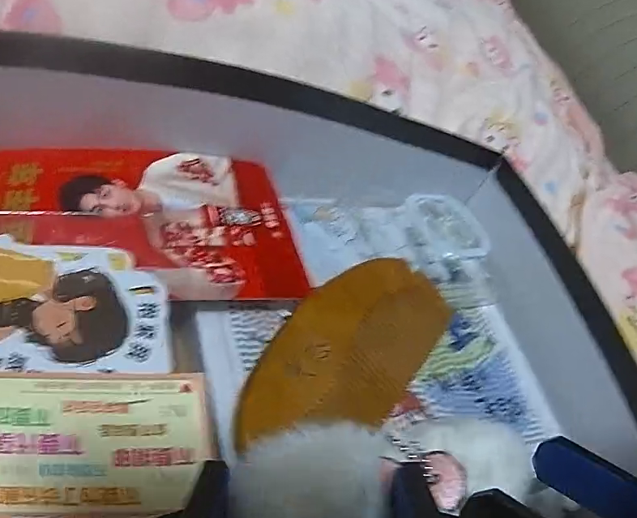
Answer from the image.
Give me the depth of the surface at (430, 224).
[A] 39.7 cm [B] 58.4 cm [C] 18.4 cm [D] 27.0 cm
D
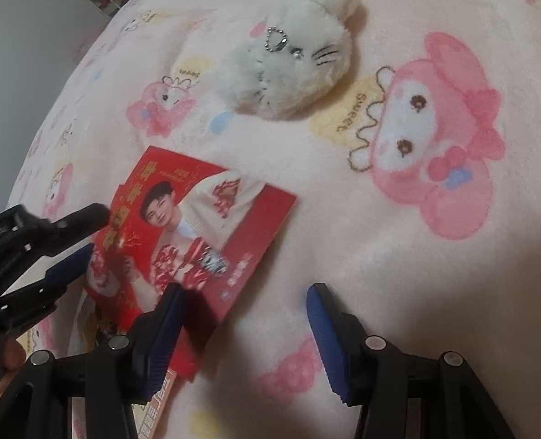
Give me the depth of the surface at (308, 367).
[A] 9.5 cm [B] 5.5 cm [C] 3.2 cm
A
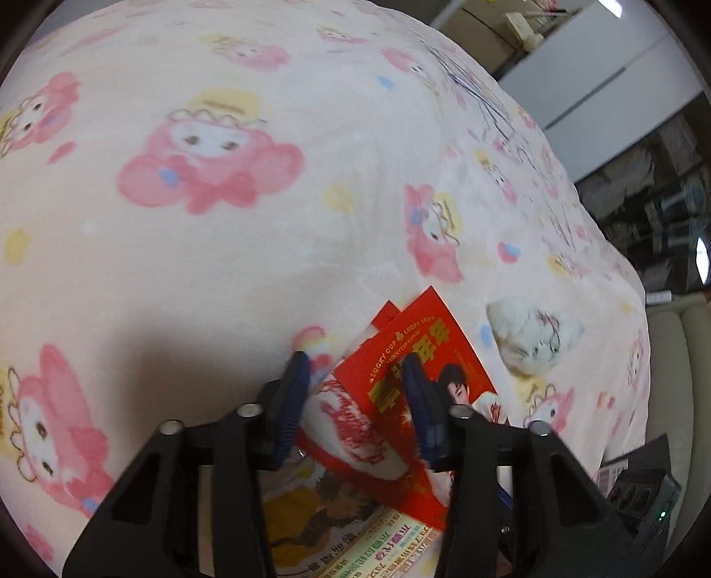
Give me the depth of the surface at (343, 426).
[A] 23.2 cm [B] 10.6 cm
B
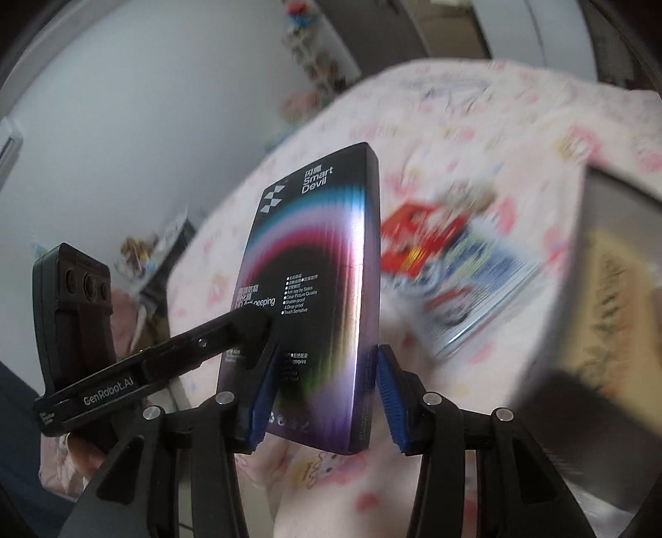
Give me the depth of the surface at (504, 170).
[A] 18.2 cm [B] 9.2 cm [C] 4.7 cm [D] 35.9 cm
D
